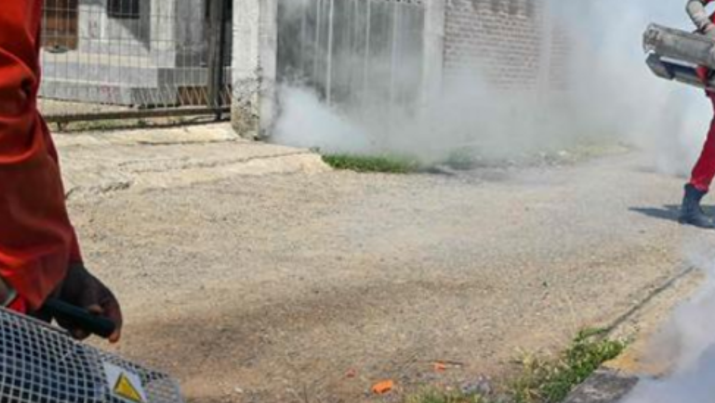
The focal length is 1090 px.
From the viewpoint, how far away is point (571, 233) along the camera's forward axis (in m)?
7.36

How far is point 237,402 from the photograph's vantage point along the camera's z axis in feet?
13.0

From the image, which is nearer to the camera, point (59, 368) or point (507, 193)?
point (59, 368)

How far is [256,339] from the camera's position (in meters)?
4.71

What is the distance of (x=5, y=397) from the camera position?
1478mm

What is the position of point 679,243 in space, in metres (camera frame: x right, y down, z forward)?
(2.15, 0.28, 7.10)

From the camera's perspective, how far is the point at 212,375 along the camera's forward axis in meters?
4.23

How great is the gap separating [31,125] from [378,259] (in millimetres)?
4702

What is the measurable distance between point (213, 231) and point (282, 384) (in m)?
2.65

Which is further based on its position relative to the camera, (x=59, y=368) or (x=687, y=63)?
(x=687, y=63)

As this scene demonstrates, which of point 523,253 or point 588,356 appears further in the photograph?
point 523,253

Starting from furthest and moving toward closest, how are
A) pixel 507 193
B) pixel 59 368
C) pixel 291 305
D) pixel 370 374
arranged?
pixel 507 193 → pixel 291 305 → pixel 370 374 → pixel 59 368

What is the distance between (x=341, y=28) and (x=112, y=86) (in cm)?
228

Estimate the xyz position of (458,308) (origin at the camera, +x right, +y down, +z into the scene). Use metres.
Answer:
(0.50, 0.52, 5.32)

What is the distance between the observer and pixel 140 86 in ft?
35.6

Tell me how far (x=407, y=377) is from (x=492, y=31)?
930 centimetres

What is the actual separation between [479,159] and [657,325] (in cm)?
601

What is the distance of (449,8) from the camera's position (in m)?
12.2

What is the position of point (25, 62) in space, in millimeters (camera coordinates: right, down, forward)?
(-461, -195, 1612)

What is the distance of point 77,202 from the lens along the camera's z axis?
706 cm

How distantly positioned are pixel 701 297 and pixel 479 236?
2426mm

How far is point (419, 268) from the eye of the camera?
6092 mm

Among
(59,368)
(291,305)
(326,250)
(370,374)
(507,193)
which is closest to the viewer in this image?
(59,368)
